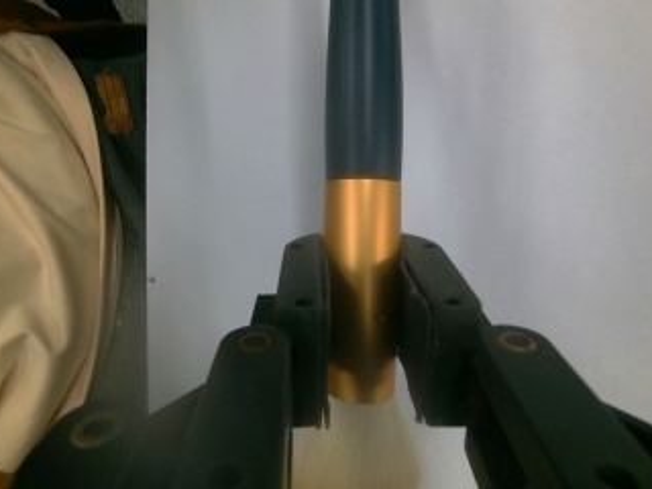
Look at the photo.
Question: The spot at pixel (337, 288) and the spot at pixel (267, 247): which of them is farther from the lens?
Answer: the spot at pixel (267, 247)

Question: The spot at pixel (310, 229) — depth?
Answer: 16.2cm

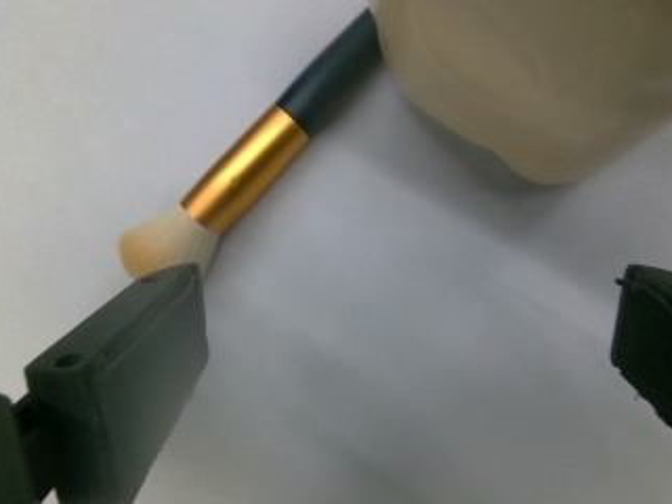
Question: The spot at pixel (219, 410) and the spot at pixel (555, 181): which of them is farther from the lens?
Answer: the spot at pixel (219, 410)

Question: The spot at pixel (324, 484) — depth?
Answer: 15.5cm

